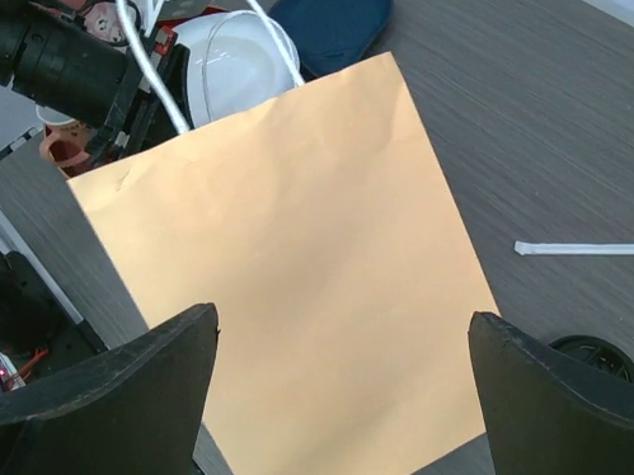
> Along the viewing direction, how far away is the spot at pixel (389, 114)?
around 317 millimeters
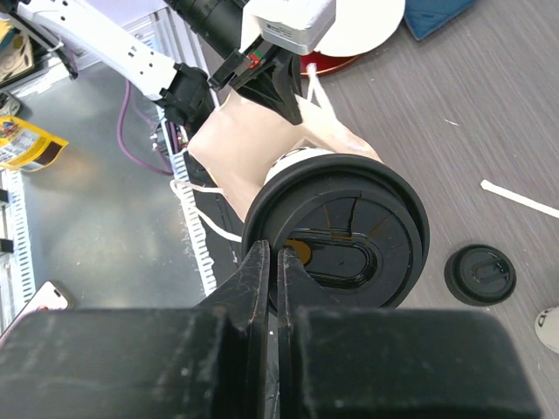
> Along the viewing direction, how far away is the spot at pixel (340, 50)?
around 609 millimeters
